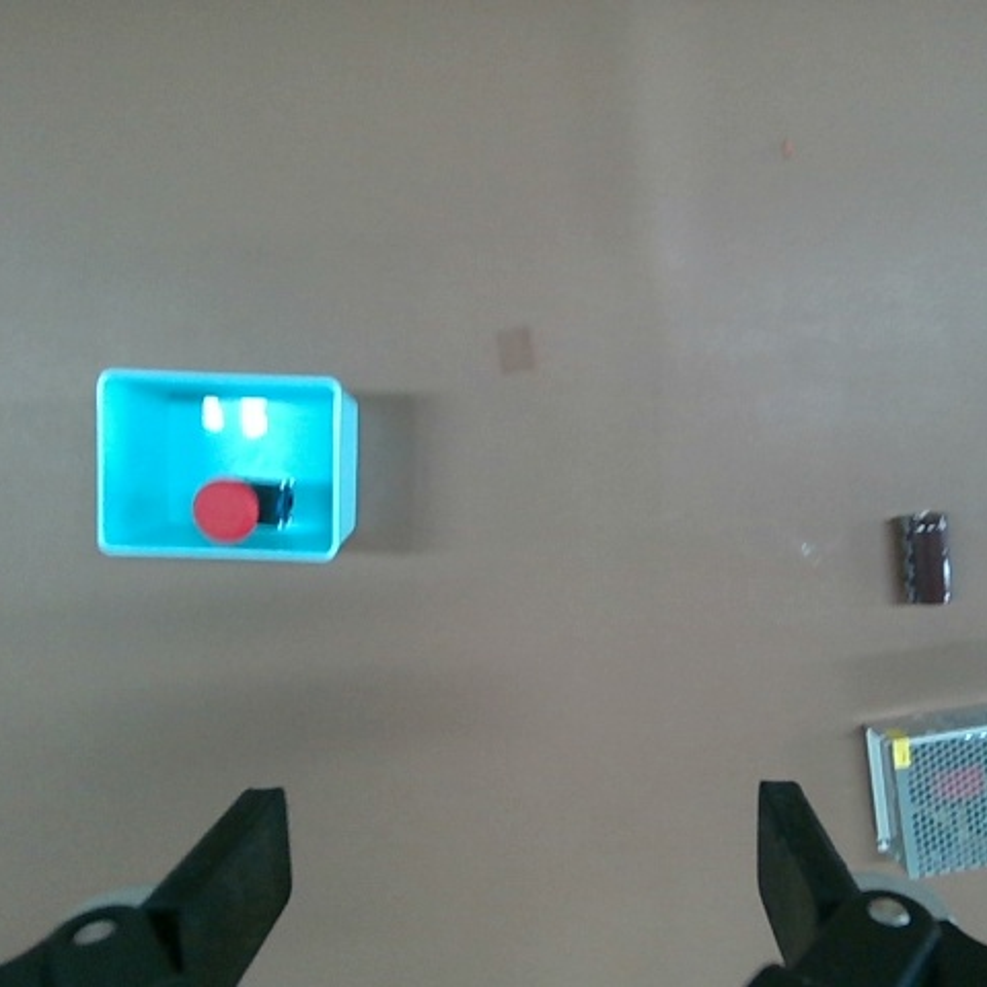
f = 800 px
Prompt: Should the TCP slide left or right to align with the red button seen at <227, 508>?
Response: Left.

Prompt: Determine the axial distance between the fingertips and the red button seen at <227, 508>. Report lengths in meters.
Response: 0.307 meters.

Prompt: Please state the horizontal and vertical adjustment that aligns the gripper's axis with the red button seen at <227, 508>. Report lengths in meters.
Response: Left by 0.197 meters / up by 0.032 meters.

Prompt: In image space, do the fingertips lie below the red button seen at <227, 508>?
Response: Yes.

